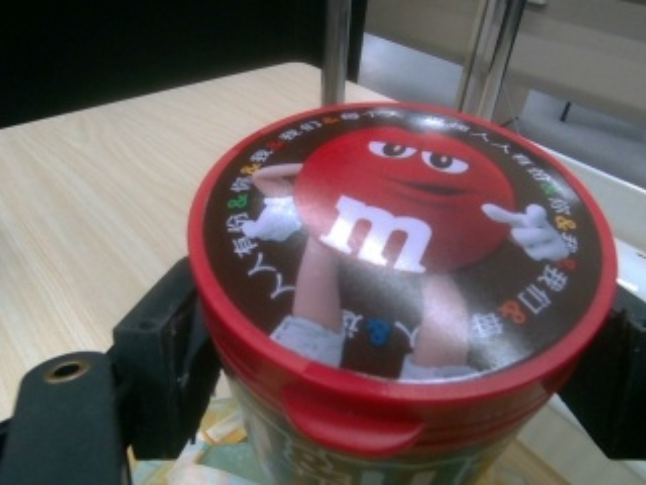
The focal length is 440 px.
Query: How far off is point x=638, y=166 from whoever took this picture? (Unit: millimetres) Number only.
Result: 1969
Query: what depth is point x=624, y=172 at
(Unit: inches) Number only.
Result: 75.6
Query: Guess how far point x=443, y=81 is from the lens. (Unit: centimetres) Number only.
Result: 261.3
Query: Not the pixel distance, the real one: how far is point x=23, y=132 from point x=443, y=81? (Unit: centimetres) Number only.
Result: 253.1
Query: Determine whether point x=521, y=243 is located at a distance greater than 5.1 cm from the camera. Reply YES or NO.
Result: YES
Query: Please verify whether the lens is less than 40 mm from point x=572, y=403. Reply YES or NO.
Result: NO
